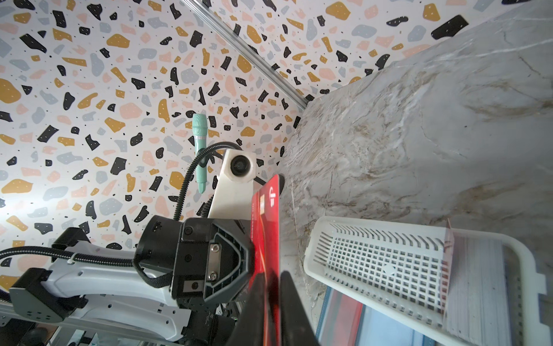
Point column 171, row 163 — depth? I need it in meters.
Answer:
Around 0.699 m.
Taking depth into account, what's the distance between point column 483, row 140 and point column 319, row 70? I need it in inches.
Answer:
Roughly 20.8 in in a straight line.
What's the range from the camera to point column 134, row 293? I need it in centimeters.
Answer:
Roughly 28.8 cm.
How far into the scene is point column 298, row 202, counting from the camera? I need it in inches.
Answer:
Somewhere near 21.7 in.
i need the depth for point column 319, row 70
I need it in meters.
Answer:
0.686 m from the camera.
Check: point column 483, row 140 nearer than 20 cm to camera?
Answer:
no
